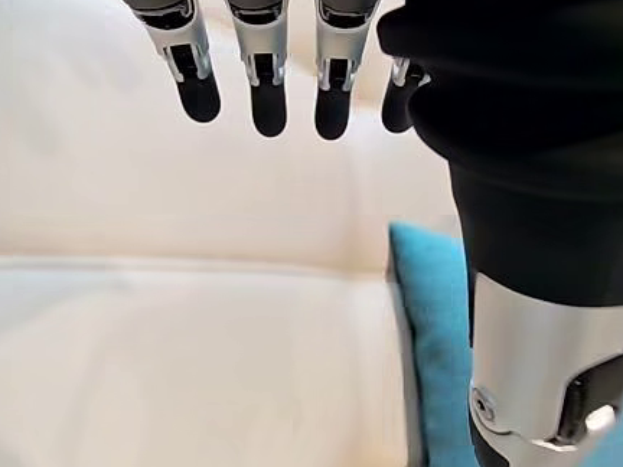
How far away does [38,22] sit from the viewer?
293mm

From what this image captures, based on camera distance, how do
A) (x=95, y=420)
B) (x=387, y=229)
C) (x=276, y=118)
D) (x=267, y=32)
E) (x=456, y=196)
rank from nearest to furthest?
(x=456, y=196) < (x=267, y=32) < (x=276, y=118) < (x=95, y=420) < (x=387, y=229)

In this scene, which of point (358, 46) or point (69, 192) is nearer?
point (358, 46)

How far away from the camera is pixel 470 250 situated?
0.232 ft

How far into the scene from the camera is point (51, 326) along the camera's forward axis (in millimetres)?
260

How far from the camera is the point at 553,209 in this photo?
2.22 inches

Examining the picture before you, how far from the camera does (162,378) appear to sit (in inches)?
10.75

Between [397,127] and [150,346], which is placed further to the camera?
[150,346]

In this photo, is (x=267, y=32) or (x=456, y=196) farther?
(x=267, y=32)

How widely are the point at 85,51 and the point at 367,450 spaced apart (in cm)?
36.4

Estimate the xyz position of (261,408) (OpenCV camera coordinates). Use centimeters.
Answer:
(-3.5, 12.1, 31.4)

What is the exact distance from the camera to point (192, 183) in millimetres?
301

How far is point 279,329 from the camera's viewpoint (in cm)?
33.3

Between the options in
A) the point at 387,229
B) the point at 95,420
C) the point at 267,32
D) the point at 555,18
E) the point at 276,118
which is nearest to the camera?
the point at 555,18

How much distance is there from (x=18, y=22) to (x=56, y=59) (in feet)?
0.130

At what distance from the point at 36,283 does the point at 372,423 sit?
0.276 meters

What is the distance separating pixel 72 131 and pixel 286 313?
19.1cm

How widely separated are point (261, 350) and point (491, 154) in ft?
0.938

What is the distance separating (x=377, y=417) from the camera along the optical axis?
38.9 centimetres

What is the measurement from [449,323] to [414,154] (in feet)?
0.588

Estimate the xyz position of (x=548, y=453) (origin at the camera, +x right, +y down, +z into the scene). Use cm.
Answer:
(4.1, 3.8, 8.1)

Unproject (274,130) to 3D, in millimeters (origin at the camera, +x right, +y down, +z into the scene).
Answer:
(-16, -44, 192)

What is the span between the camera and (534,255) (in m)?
0.061
